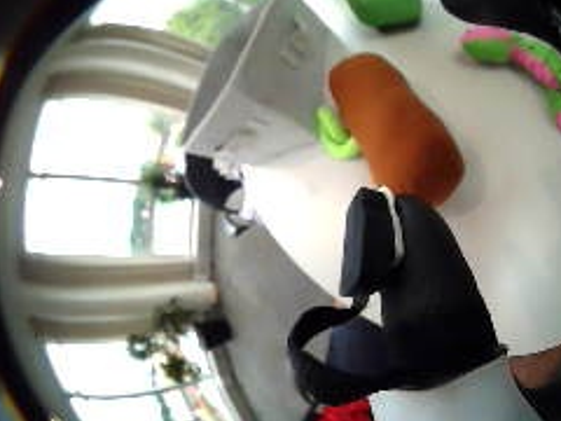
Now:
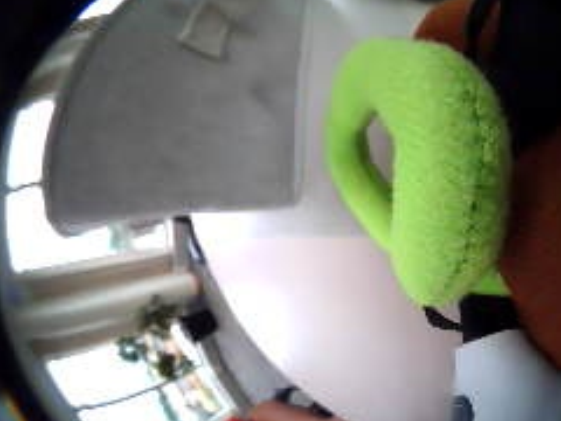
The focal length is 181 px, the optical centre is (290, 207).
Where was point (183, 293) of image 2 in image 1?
[201, 300]
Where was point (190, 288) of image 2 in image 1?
[209, 297]
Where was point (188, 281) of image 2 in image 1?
[207, 290]
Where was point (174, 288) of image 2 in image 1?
[192, 294]
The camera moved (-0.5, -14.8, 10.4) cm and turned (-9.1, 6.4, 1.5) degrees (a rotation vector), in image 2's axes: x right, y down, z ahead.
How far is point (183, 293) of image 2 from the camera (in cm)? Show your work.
Match in image 1: (201, 300)
Lens distortion: too large to triangulate
Depth by eye ≈ 161.4 cm
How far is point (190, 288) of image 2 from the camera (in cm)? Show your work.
Match in image 1: (209, 297)
Lens distortion: too large to triangulate
Depth by eye ≈ 167.8 cm
